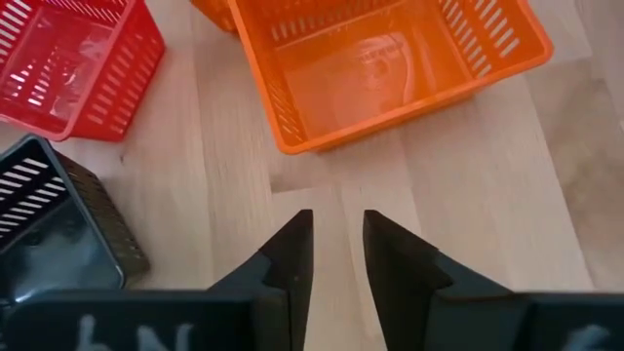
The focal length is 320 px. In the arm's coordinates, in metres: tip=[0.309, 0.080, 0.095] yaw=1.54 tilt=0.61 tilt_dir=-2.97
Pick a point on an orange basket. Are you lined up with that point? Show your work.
Orange basket: pixel (363, 62)
Spot straight below the gripper: (349, 240)
Error right in the picture ≈ 0.013 m
Error up in the picture ≈ 0.124 m
Picture right, in the arm's axes = (cos(yaw), sin(yaw)) = (cos(1.54), sin(1.54)) = (0.031, 1.000)
Picture up, in the arm's axes = (-sin(yaw), cos(yaw)) = (-1.000, 0.031)
Move = error right · picture right + error up · picture up = 0.013 · (0.031, 1.000) + 0.124 · (-1.000, 0.031) = (-0.124, 0.017) m
New position = tip + move = (0.309, 0.080) + (-0.124, 0.017) = (0.185, 0.097) m
Length of the move = √((-0.124)² + 0.017²) = 0.125 m
Lined up (within 0.02 m)? 0.125 ≥ 0.02, so no
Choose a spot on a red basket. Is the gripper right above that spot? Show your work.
Red basket: pixel (83, 45)
Spot straight below the gripper: (349, 240)
Error right in the picture ≈ -0.206 m
Error up in the picture ≈ 0.150 m
Picture right, in the arm's axes = (cos(yaw), sin(yaw)) = (cos(1.54), sin(1.54)) = (0.031, 1.000)
Picture up, in the arm's axes = (-sin(yaw), cos(yaw)) = (-1.000, 0.031)
Move = error right · picture right + error up · picture up = -0.206 · (0.031, 1.000) + 0.150 · (-1.000, 0.031) = (-0.156, -0.201) m
New position = tip + move = (0.309, 0.080) + (-0.156, -0.201) = (0.153, -0.121) m
Length of the move = √((-0.156)² + (-0.201)²) = 0.254 m
Lined up (within 0.02 m)? 0.254 ≥ 0.02, so no
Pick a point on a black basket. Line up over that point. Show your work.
Black basket: pixel (70, 249)
Spot straight below the gripper: (349, 240)
Error right in the picture ≈ -0.197 m
Error up in the picture ≈ -0.008 m
Picture right, in the arm's axes = (cos(yaw), sin(yaw)) = (cos(1.54), sin(1.54)) = (0.031, 1.000)
Picture up, in the arm's axes = (-sin(yaw), cos(yaw)) = (-1.000, 0.031)
Move = error right · picture right + error up · picture up = -0.197 · (0.031, 1.000) + (-0.008) · (-1.000, 0.031) = (0.002, -0.197) m
New position = tip + move = (0.309, 0.080) + (0.002, -0.197) = (0.311, -0.117) m
Length of the move = √(0.002² + (-0.197)²) = 0.197 m
Lined up to begin with (within 0.02 m)? 0.197 ≥ 0.02, so no
